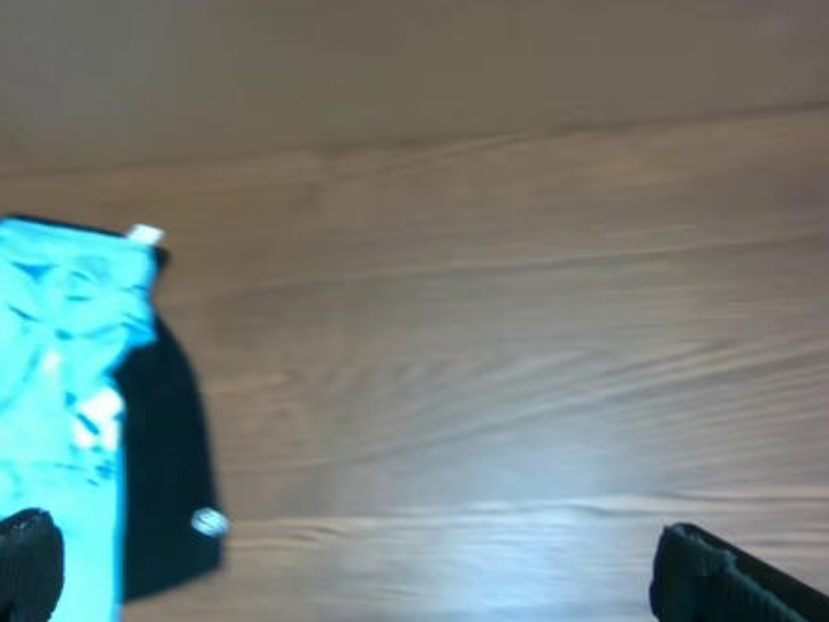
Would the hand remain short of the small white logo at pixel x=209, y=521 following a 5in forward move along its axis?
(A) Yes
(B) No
A
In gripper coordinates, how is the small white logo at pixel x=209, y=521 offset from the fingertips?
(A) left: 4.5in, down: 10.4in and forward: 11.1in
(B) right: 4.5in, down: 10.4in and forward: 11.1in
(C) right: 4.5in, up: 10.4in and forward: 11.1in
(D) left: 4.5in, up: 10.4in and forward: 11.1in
A
